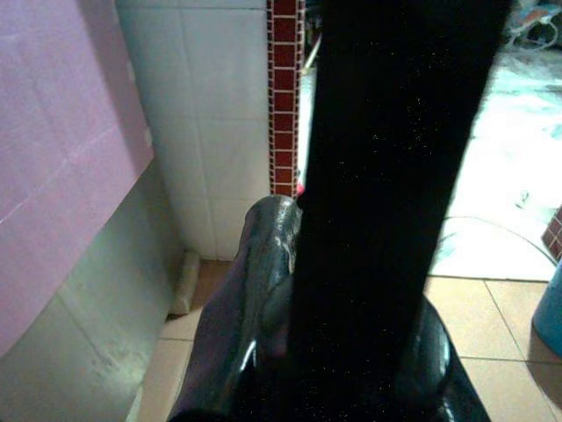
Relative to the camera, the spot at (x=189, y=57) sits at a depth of 79.7 cm.
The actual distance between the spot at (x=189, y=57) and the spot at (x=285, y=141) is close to 28.8 cm.
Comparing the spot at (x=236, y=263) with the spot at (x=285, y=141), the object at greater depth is the spot at (x=285, y=141).
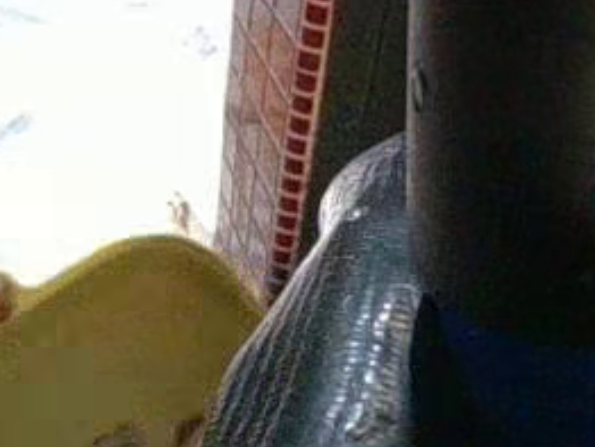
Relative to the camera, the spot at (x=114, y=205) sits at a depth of 129.9 cm.
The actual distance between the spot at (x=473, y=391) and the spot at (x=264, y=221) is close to 75.0 cm.
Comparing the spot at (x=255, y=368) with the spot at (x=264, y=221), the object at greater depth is the spot at (x=264, y=221).
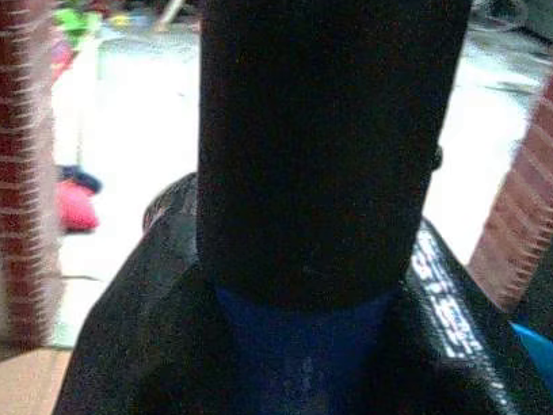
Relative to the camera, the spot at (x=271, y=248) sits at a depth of 5.8 cm.
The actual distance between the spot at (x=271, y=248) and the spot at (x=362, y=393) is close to 2.6 cm.
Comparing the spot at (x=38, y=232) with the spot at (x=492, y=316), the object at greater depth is the spot at (x=38, y=232).
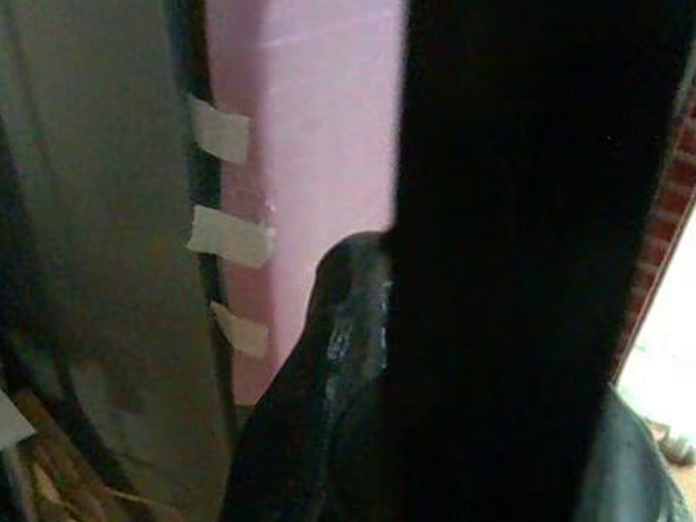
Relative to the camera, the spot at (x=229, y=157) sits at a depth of 40.9 cm.
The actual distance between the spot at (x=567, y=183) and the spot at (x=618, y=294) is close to 1.0 cm.
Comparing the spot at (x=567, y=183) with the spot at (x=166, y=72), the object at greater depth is the spot at (x=166, y=72).
